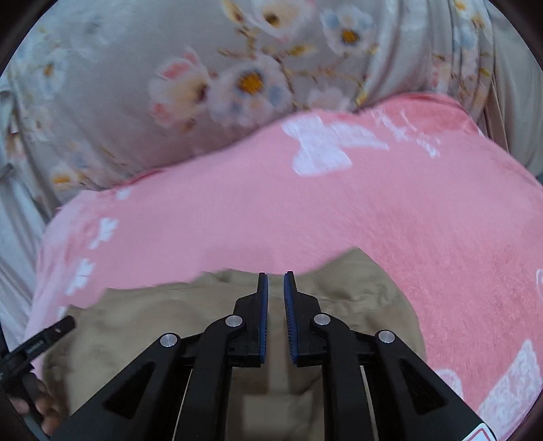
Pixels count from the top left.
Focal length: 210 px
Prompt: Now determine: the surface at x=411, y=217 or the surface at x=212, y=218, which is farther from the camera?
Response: The surface at x=212, y=218.

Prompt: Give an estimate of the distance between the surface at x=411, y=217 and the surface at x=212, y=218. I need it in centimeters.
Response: About 30.2 centimeters.

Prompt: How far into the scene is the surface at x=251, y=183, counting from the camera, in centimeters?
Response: About 37.5 centimeters.

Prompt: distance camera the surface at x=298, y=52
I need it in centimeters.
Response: About 39.3 centimeters.

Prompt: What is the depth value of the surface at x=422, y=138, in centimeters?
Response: About 37.0 centimeters.

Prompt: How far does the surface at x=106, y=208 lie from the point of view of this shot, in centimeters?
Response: About 49.9 centimeters.

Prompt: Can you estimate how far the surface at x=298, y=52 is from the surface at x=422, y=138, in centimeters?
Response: About 37.2 centimeters.

